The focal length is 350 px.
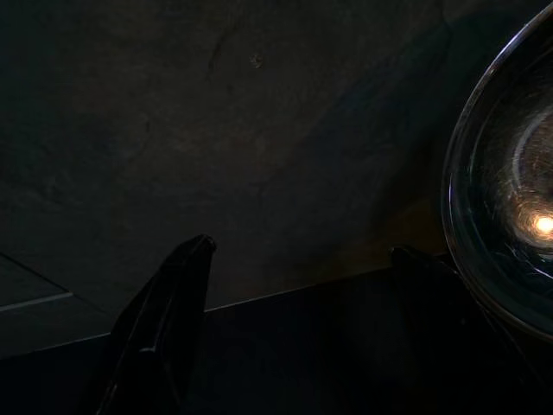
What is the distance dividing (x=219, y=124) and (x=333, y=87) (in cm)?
7.7

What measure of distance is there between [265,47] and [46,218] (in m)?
0.21

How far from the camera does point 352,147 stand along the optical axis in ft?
0.89

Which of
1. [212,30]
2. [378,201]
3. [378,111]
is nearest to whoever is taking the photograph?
[212,30]

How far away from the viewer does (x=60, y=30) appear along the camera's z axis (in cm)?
16.3

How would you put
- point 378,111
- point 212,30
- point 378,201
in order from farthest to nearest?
point 378,201 > point 378,111 > point 212,30

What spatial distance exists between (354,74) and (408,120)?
2.34 inches

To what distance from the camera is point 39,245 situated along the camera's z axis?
301 mm

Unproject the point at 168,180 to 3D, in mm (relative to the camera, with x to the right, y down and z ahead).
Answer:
(-83, -19, 263)

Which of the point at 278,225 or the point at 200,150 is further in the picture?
the point at 278,225

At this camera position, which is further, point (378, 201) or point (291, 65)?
point (378, 201)

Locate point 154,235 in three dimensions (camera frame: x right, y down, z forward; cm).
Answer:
(-11.4, 2.7, 31.9)

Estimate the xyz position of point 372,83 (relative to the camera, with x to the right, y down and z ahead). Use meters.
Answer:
(0.060, -0.079, 0.226)

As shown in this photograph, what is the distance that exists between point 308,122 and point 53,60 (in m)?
0.15

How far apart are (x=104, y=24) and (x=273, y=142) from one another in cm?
12.5

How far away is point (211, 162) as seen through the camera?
0.845 ft

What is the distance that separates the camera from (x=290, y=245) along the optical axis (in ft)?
1.27

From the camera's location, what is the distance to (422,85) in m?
0.23

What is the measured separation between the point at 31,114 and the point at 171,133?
0.248 ft

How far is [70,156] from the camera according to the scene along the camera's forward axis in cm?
22.5

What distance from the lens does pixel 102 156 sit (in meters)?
0.23

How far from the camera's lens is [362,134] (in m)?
0.26

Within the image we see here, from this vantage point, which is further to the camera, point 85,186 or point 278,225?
point 278,225
